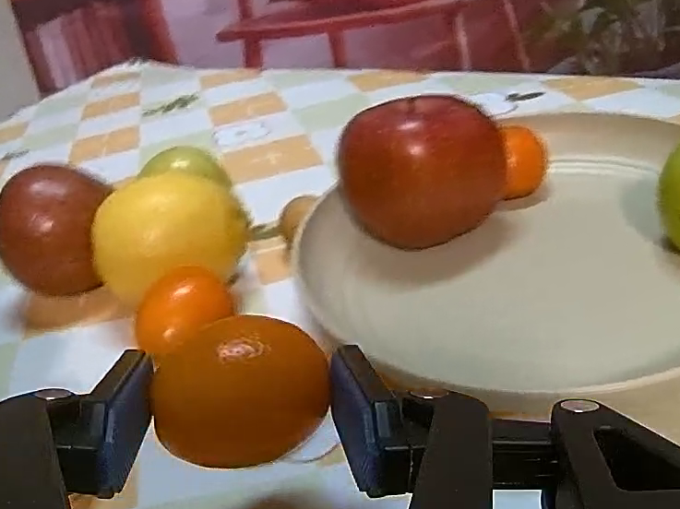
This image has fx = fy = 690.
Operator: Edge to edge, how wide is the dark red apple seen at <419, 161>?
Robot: 6.6 cm
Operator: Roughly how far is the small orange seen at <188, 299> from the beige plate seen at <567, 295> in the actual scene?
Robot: 13.7 cm
